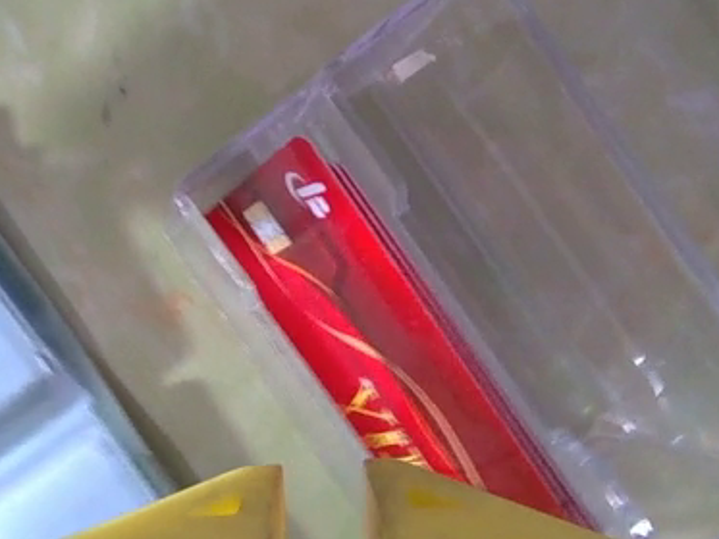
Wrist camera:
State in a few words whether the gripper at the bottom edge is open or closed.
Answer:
Slightly open
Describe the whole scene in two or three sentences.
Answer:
A clear plastic box sits on a mottled greenish-grey surface, with a stack of glossy red cards decorated with gold lines and lettering in one side of it. The other side of the box looks empty. Two yellow gripper fingers reach in from the bottom edge, and part of a pale blue object shows at the lower left.
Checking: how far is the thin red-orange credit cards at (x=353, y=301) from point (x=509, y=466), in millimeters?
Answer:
42 mm
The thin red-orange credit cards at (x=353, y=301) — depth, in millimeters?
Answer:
144 mm
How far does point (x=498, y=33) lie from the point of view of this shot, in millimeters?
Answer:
176 mm
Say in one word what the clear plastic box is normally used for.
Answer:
Storage
